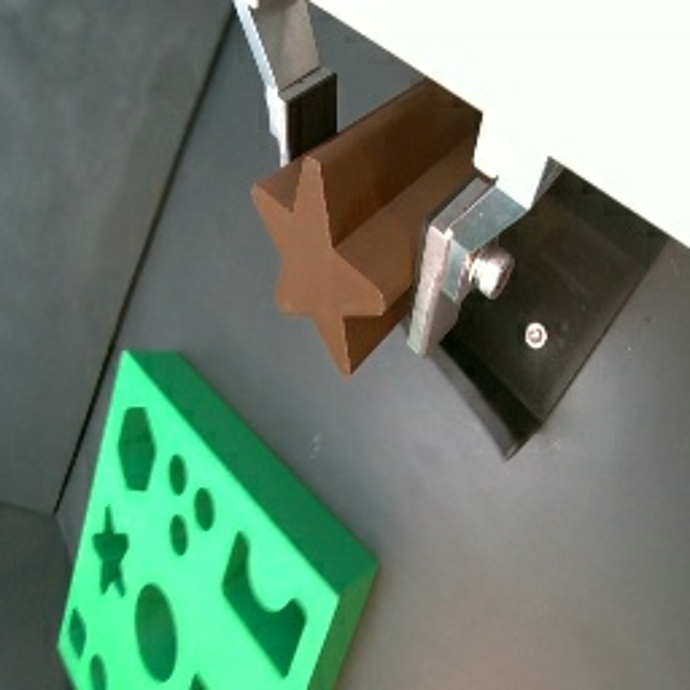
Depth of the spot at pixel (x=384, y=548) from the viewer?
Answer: It's roughly 0.265 metres from the lens.
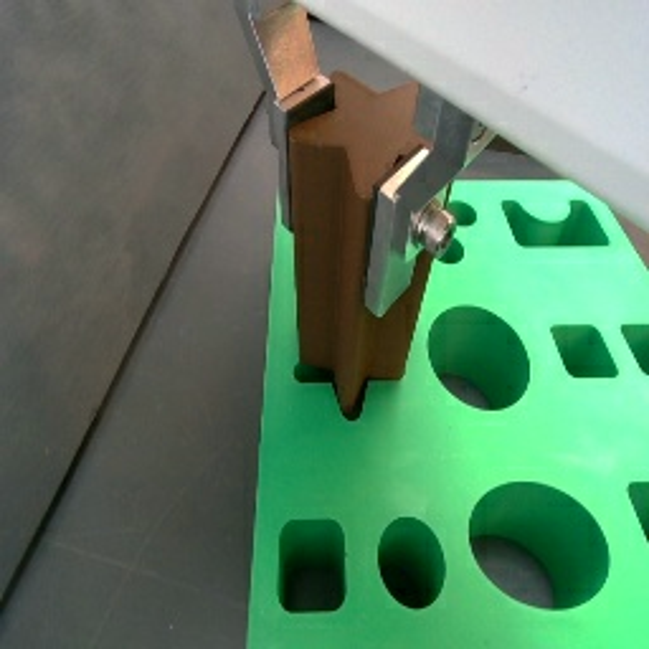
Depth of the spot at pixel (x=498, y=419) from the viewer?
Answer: It's roughly 0.188 metres from the lens.
